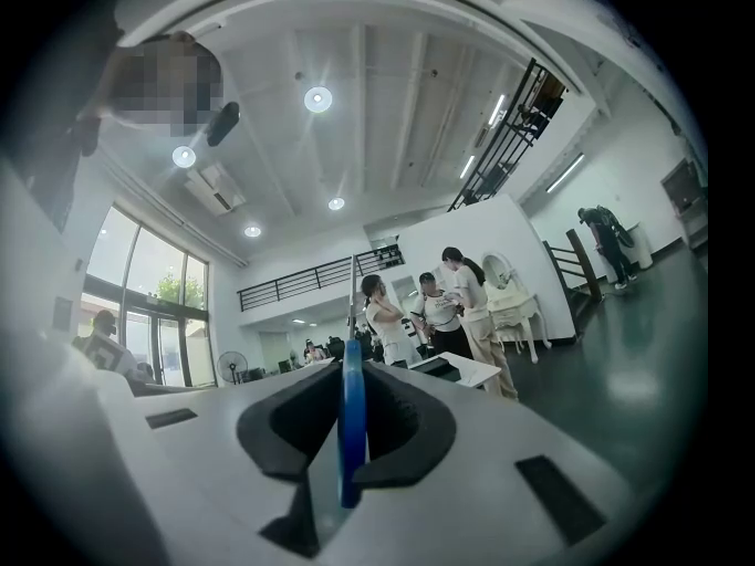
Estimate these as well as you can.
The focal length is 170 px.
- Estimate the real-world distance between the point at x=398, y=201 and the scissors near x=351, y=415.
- Looks like 7.42 m.
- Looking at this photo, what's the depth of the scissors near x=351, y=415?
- Close to 0.07 m.
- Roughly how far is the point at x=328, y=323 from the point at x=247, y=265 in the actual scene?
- approx 4.36 m
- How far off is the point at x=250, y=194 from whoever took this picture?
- Maybe 4.58 m.
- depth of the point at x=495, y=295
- I'd estimate 2.11 m.
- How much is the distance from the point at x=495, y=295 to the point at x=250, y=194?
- Roughly 6.74 m.
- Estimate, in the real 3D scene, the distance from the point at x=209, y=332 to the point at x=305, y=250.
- About 4.11 m apart.
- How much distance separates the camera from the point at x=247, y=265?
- I'd say 5.86 m.
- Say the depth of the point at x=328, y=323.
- It's roughly 7.73 m from the lens.
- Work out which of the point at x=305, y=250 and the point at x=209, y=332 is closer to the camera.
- The point at x=209, y=332 is nearer the lens.
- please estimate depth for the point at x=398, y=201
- Its depth is about 6.42 m.
